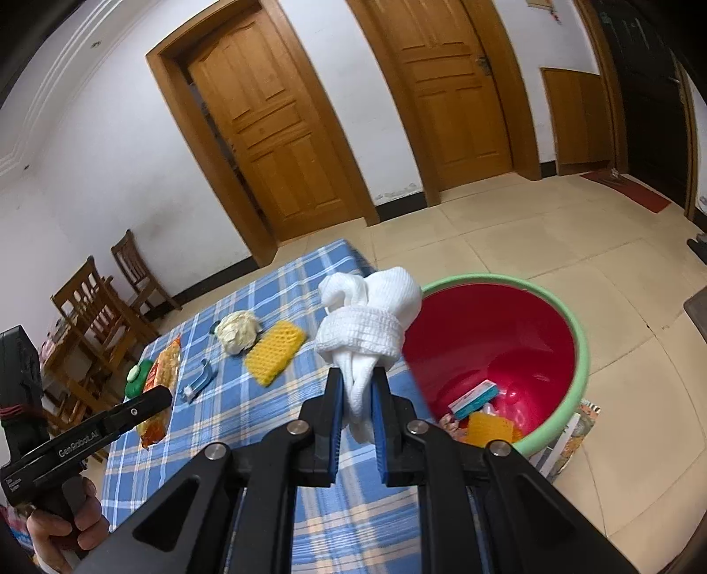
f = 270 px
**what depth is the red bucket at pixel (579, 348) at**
18.3 cm

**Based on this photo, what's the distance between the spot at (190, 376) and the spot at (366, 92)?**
167.3 cm

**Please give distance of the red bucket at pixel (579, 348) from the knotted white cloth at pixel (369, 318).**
21.6 cm

